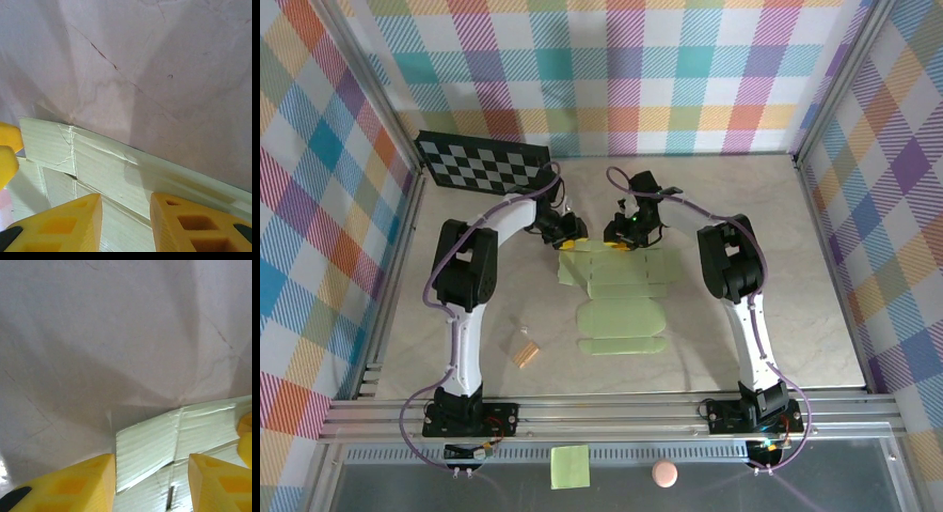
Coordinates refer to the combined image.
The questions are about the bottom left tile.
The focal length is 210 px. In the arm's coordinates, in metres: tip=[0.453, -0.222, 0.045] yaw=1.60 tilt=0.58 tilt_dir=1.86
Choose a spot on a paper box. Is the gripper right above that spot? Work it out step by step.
Paper box: pixel (153, 441)
Where the gripper would land: (133, 445)
Gap right in the picture ≈ 0.012 m
Gap up in the picture ≈ -0.002 m
Picture right, in the arm's axes = (cos(yaw), sin(yaw)) = (cos(1.60), sin(1.60)) = (-0.029, 1.000)
Picture up, in the arm's axes = (-sin(yaw), cos(yaw)) = (-1.000, -0.029)
Move = gap right × picture right + gap up × picture up = 0.012 × (-0.029, 1.000) + (-0.002) × (-1.000, -0.029) = (0.002, 0.012) m
New position = tip + move = (0.453, -0.222) + (0.002, 0.012) = (0.455, -0.210) m
Length of the move = √(0.002² + 0.012²) = 0.012 m
Lined up (within 0.02 m)? 0.012 < 0.02, so yes
